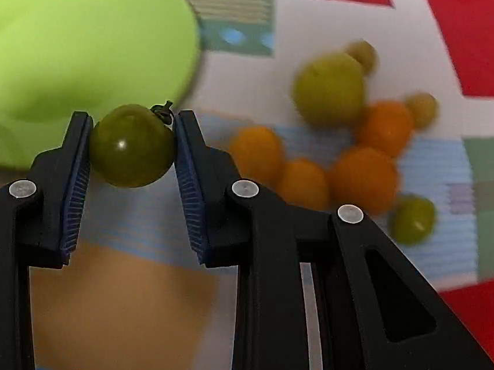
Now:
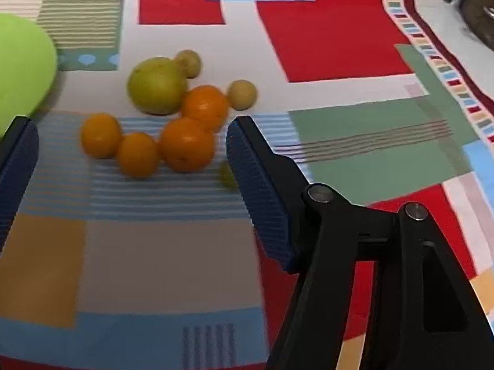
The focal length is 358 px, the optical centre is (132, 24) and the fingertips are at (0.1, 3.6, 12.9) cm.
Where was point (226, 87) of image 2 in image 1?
[405, 99]
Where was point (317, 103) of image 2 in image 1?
[488, 129]
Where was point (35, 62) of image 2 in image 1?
[168, 36]
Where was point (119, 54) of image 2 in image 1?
[274, 33]
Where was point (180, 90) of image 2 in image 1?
[361, 100]
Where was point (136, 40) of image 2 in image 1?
[294, 16]
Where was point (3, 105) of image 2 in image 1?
[127, 94]
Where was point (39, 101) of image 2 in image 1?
[176, 90]
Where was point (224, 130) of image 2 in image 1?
[405, 157]
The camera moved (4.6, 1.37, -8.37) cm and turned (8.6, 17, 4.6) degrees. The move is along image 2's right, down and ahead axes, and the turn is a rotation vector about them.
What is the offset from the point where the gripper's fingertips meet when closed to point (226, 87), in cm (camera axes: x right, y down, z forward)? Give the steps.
Match in image 1: (405, 99)
Lens distortion: too large to triangulate
Estimated depth ≈ 33.3 cm
Right of the camera ≈ 9.1 cm
Down from the camera ≈ 6.1 cm
Offset = (right, down, depth) - fingertips = (9.1, 6.1, 33.3) - (0.1, 3.6, 12.9) = (9.0, 2.5, 20.4) cm
Between the fingers? no
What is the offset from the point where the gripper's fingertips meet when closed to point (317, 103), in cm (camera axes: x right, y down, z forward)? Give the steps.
Match in image 1: (488, 129)
Lens distortion: too large to triangulate
Estimated depth ≈ 30.5 cm
Right of the camera ≈ 17.8 cm
Down from the camera ≈ 7.6 cm
Offset = (right, down, depth) - fingertips = (17.8, 7.6, 30.5) - (0.1, 3.6, 12.9) = (17.7, 4.0, 17.6) cm
Between the fingers? no
